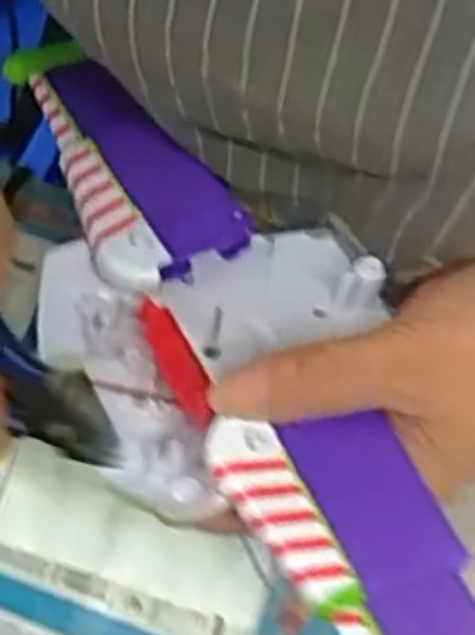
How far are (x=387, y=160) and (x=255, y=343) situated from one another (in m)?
0.078

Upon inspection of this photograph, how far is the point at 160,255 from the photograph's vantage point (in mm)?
336

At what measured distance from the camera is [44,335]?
13.07 inches

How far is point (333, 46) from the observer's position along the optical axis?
266mm

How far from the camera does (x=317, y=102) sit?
281mm

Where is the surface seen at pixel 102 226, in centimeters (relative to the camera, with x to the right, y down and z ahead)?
(-4.5, -3.0, 34.2)

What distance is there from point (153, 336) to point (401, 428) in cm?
8.3

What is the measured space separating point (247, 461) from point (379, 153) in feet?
0.306

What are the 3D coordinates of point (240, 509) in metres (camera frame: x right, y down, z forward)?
(0.001, 0.053, 0.287)

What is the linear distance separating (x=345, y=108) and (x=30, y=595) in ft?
0.679

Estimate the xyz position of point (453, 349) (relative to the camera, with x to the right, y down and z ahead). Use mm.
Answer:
(59, 9, 288)

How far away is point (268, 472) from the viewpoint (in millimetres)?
291

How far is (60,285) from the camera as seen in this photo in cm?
33.8

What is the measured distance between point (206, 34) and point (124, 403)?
11.6cm

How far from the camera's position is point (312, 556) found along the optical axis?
275mm

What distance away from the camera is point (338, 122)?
0.283m

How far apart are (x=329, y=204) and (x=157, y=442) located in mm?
100

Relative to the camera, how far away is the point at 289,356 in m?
0.295
